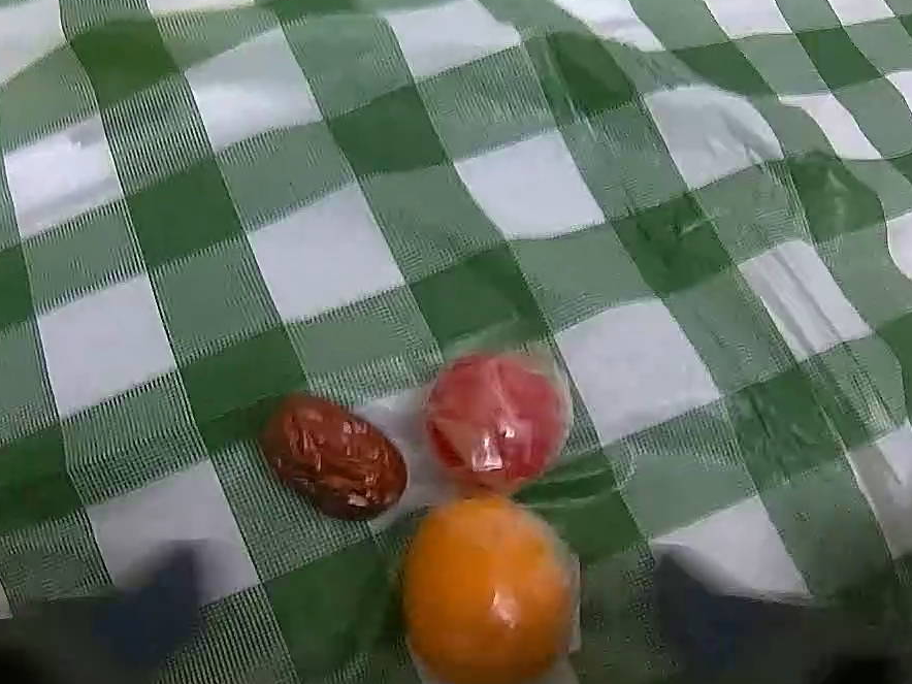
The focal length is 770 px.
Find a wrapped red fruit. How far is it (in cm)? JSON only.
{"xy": [497, 418], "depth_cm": 16.4}
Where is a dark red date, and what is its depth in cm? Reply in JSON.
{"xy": [334, 456], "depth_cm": 16.9}
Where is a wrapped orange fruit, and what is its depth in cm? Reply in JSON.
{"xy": [489, 590], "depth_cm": 14.4}
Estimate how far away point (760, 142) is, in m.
0.217
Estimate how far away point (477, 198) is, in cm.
20.5
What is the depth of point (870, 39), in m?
0.244
